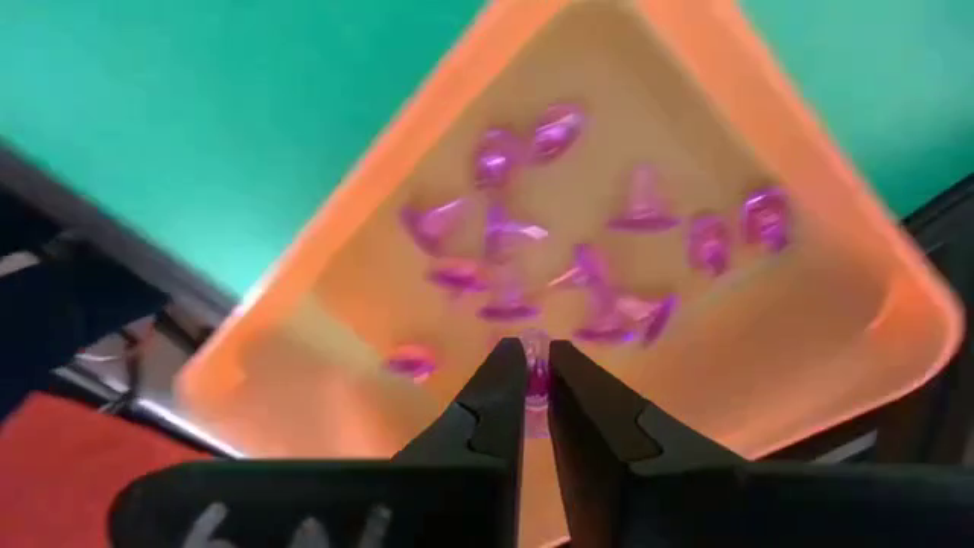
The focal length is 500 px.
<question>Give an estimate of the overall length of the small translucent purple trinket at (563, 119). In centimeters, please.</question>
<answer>2.2 centimeters</answer>
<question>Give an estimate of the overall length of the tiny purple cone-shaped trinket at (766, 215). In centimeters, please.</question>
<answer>2.0 centimeters</answer>
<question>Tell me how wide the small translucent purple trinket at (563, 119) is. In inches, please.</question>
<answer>0.5 inches</answer>
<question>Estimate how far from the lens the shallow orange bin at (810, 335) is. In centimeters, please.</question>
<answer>15.5 centimeters</answer>
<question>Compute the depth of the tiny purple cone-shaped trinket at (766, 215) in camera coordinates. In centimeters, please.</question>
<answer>16.6 centimeters</answer>
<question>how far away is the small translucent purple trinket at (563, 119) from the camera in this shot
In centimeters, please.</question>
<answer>16.4 centimeters</answer>
